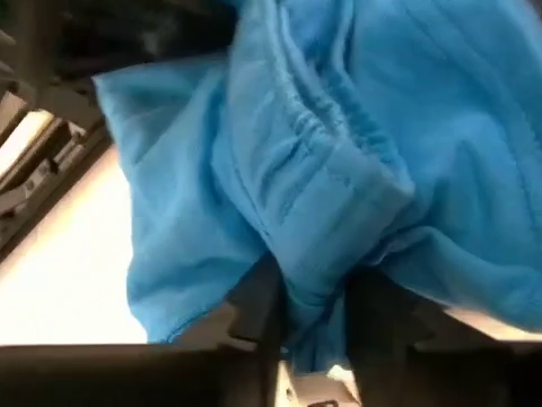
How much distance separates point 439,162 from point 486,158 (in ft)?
0.041

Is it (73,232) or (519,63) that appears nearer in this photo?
(519,63)

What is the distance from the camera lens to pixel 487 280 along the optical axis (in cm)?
9.8

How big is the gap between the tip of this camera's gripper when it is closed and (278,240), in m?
0.017

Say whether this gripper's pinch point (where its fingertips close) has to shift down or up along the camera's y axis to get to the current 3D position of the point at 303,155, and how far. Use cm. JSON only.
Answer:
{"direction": "up", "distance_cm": 3.2}

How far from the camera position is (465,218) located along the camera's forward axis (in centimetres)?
10.0

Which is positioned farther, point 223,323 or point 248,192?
point 248,192

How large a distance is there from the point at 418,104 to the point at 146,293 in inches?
4.12

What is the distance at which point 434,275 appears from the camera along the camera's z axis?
3.97 inches

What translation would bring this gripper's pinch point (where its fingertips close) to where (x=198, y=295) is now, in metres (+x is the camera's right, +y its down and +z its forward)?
(-0.034, 0.010, 0.006)

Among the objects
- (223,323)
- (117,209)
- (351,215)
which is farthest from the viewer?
(117,209)

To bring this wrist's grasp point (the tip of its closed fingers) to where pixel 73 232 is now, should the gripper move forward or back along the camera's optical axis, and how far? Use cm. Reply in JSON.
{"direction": "forward", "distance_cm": 19.4}

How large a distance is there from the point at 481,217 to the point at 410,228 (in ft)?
0.067

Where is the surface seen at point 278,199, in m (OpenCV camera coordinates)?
(0.002, -0.001, 0.097)

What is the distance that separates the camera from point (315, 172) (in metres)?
0.094

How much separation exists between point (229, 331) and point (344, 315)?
3.9cm

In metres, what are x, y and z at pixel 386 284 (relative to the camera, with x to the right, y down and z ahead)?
(0.026, 0.018, 0.081)

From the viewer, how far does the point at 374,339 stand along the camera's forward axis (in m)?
0.071

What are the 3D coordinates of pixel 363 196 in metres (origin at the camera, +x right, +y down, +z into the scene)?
(0.023, -0.002, 0.090)

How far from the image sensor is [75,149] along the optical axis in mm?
300

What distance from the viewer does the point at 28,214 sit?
31.8cm

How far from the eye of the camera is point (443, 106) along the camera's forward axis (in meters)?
0.105

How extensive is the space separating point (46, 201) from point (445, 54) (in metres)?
0.328

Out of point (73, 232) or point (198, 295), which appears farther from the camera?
point (73, 232)

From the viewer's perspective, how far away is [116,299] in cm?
25.8

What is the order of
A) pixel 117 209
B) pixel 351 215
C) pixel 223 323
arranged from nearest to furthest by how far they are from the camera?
pixel 223 323 → pixel 351 215 → pixel 117 209

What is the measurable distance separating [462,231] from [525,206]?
18 mm
